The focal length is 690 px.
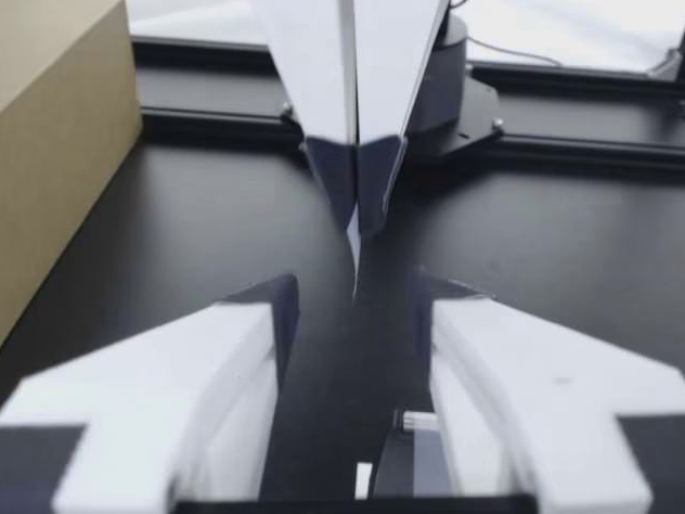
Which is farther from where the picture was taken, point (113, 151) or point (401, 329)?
point (113, 151)

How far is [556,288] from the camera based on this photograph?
47.2cm

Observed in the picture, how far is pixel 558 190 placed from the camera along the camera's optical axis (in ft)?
1.88

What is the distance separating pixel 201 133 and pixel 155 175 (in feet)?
0.24

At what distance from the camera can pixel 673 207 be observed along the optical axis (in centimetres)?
55.7

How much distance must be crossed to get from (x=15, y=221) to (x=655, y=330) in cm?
40.4

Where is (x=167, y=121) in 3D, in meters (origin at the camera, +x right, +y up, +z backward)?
(-0.155, 0.120, -0.617)

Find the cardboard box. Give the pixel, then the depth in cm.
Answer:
(52, 137), 45.5 cm

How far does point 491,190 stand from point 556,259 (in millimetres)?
97

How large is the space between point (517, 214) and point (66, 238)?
1.104ft

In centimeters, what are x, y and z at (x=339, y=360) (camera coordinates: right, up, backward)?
(-0.2, -6.2, -41.6)

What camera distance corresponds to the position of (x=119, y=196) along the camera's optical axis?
544 millimetres

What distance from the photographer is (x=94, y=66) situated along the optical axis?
0.51 m

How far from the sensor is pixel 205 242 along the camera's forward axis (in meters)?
0.50

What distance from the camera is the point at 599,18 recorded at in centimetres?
85.6

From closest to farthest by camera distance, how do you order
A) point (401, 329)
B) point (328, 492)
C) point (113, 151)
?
1. point (328, 492)
2. point (401, 329)
3. point (113, 151)

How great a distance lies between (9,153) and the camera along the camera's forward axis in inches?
15.89

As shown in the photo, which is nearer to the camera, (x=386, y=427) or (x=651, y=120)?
(x=386, y=427)
